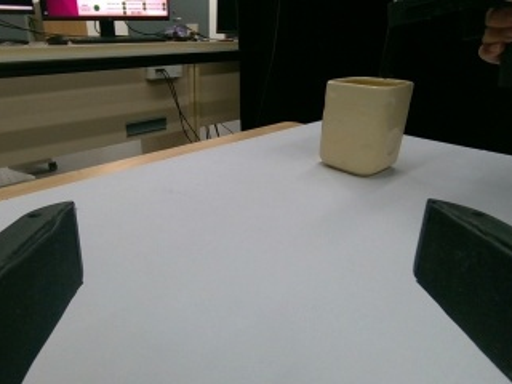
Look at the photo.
Q: Before the grasp: does the cup fit within a 20 cm grip aperture? (yes/no)
A: yes
